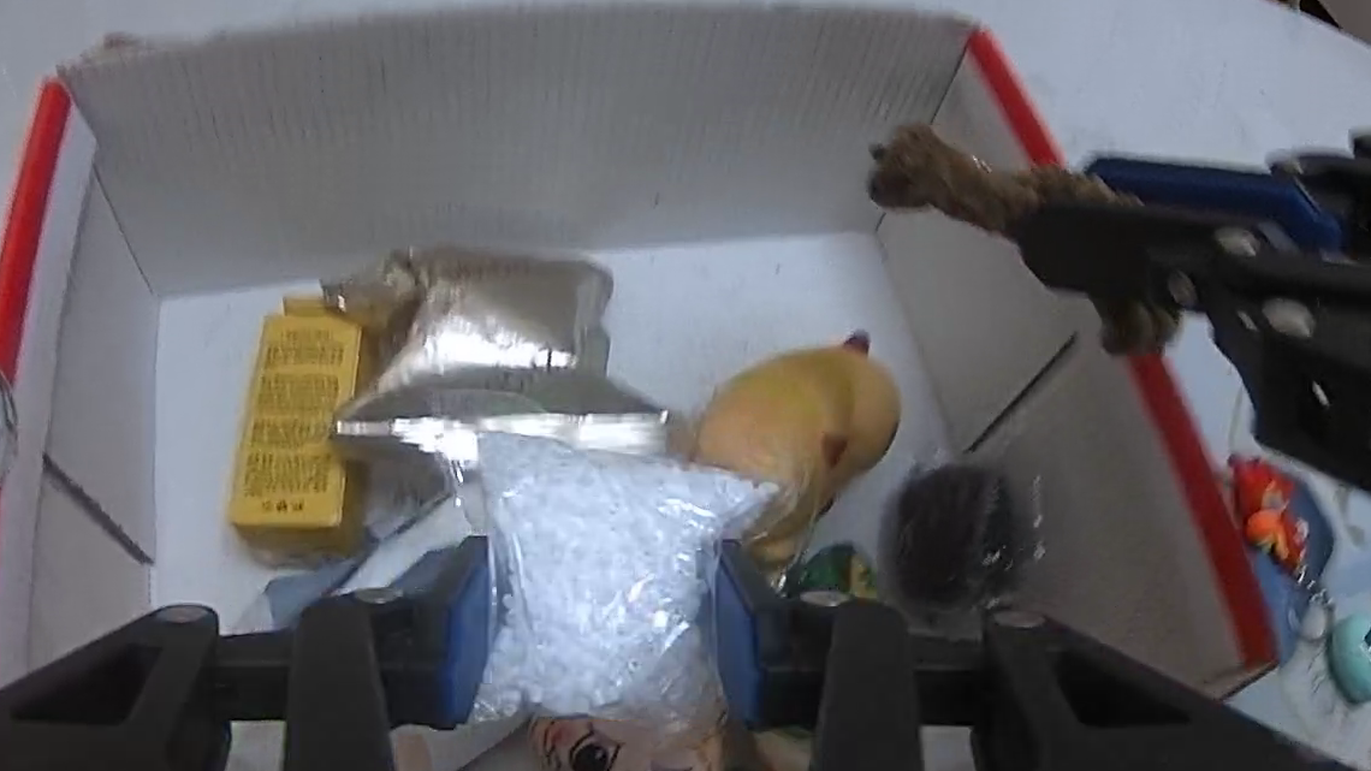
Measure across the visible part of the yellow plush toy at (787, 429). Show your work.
Actual span ≈ 4.6 cm
Endpoints: (733, 375), (846, 488)
Span in pixels = sqrt((846 - 733)^2 + (488 - 375)^2) = 160 px
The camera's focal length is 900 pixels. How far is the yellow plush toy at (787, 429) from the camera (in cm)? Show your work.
Distance = focal length * actual span / span in pixels = 900 * 4.6 / 160 = 25.9 cm
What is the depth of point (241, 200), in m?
0.26
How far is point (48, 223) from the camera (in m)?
0.19
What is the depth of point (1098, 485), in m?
0.22
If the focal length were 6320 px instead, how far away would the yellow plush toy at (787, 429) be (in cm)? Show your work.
Distance = focal length * actual span / span in pixels = 6320 * 4.6 / 160 = 181.7 cm
